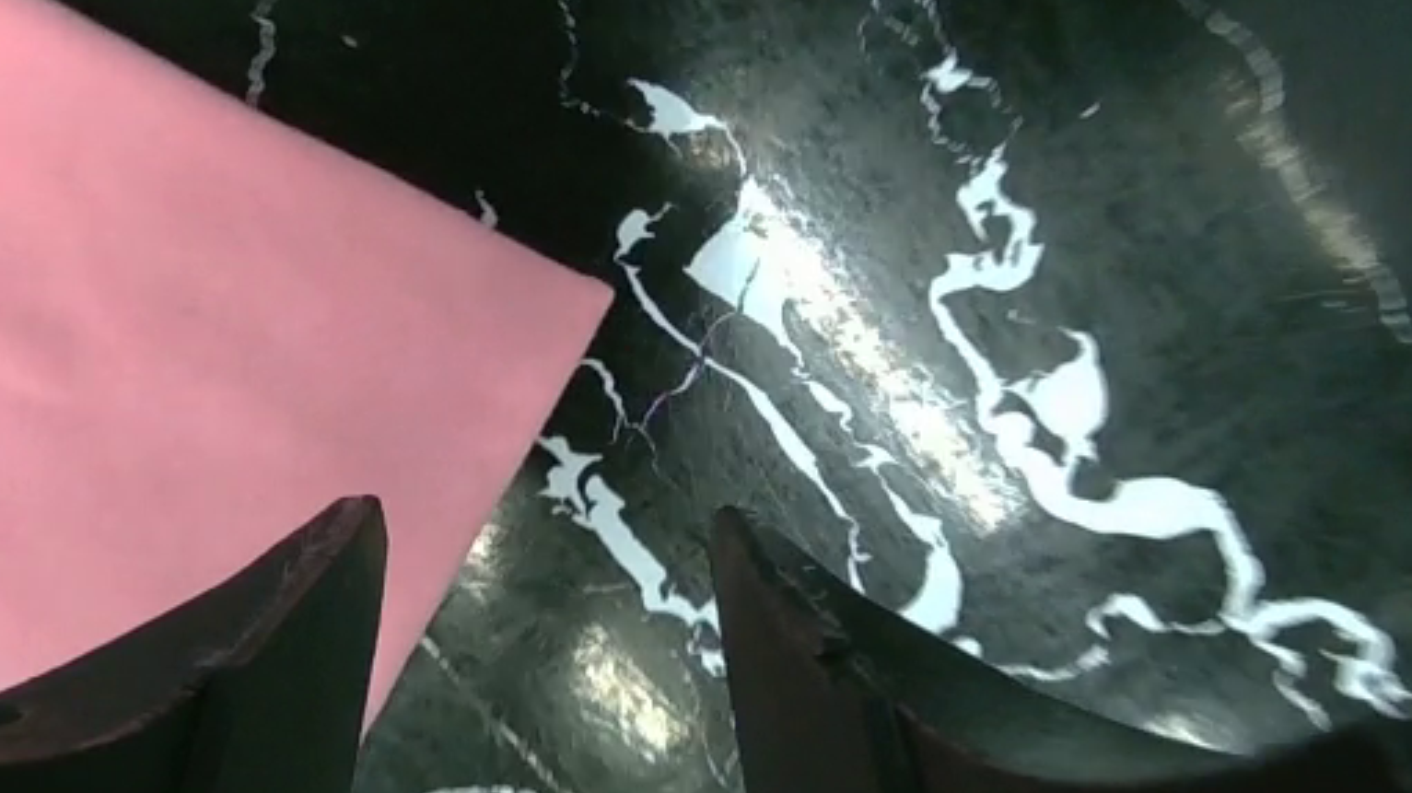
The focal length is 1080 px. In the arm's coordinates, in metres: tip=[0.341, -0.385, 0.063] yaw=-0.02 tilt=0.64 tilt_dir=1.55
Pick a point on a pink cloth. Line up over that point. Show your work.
Pink cloth: pixel (45, 327)
Spot straight below the gripper: (551, 451)
Offset right in the picture ≈ -0.081 m
Offset up in the picture ≈ 0.024 m
Picture right, in the arm's axes = (cos(yaw), sin(yaw)) = (cos(-0.02), sin(-0.02)) = (1.000, -0.020)
Picture up, in the arm's axes = (-sin(yaw), cos(yaw)) = (0.020, 1.000)
Move = offset right × picture right + offset up × picture up = -0.081 × (1.000, -0.020) + 0.024 × (0.020, 1.000) = (-0.081, 0.026) m
Goal = tip + move = (0.341, -0.385) + (-0.081, 0.026) = (0.260, -0.359) m
Length of the move = √((-0.081)² + 0.026²) = 0.085 m
Lined up to begin with (within 0.02 m)? 0.085 ≥ 0.02, so no
